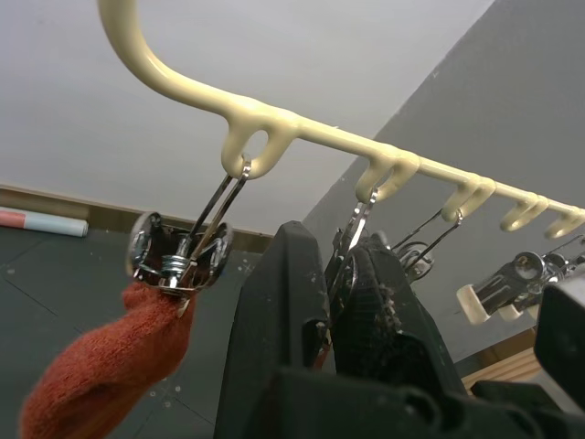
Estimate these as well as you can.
depth check: the surface at (236, 149) vs the surface at (300, 260), which is farther
Reply in plain English.
The surface at (236, 149) is farther.
What is the Euclidean distance between the surface at (439, 340) and the surface at (300, 260)? Reply in plain English.
30 mm or so.
Where along the depth axis is the surface at (439, 340), counting from the camera? Reply in plain English.
65 mm.
Please verify whether the lens is less than 60 mm from the surface at (314, 255).
No.
So is the surface at (309, 358) further from the camera than 30 mm, would you say?
Yes.
depth of the surface at (392, 302)
Reply in plain English.
Roughly 69 mm from the viewpoint.
